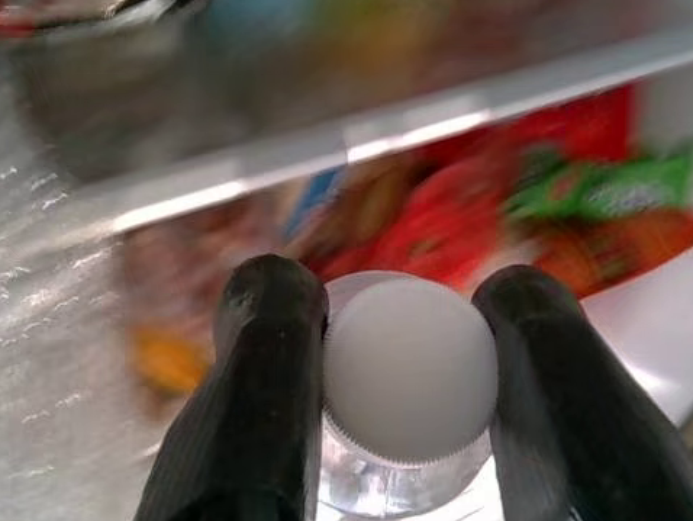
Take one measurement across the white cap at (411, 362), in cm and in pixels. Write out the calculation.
Physical size ≈ 2.8 cm
Edge pixels: (411, 277), (411, 463)
Size in pixels = 463 - 277 = 186 px
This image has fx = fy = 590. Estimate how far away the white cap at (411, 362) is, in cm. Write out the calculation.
Distance = focal length × physical size / size in pixels = 590 × 2.8 / 186 = 8.9 cm
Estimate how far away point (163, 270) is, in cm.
39.2
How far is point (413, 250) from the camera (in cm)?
48.5
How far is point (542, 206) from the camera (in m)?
0.494
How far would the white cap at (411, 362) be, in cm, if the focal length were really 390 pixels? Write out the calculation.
Distance = focal length × physical size / size in pixels = 390 × 2.8 / 186 = 5.9 cm
